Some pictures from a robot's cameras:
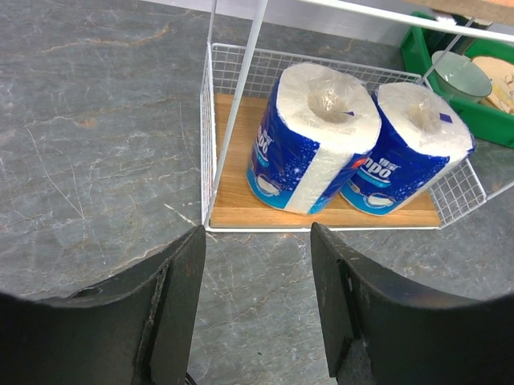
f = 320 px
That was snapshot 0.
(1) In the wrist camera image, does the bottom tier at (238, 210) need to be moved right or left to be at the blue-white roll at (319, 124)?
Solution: Right.
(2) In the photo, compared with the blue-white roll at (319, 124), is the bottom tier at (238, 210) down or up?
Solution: Down.
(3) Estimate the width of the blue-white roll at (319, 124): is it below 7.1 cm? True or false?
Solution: False.
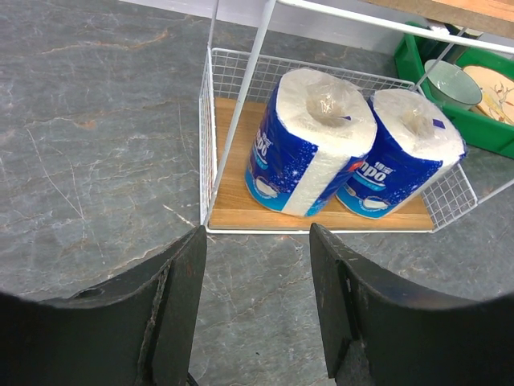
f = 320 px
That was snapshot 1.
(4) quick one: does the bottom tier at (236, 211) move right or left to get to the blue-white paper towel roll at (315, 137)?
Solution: Right.
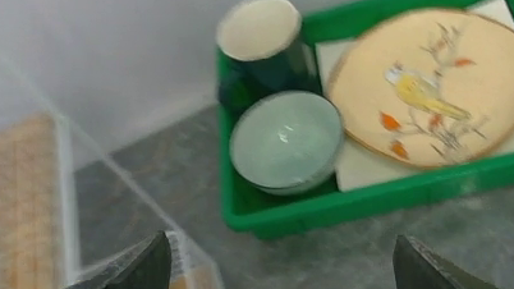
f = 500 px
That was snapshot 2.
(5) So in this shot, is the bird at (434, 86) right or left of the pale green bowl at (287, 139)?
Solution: Right.
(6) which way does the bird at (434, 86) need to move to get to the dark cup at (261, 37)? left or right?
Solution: Left.
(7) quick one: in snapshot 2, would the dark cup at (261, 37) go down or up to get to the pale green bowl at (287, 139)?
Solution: Down.
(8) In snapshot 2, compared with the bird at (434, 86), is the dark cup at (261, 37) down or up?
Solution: Up.
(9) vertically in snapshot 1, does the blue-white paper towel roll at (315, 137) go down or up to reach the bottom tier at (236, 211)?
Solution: Down.
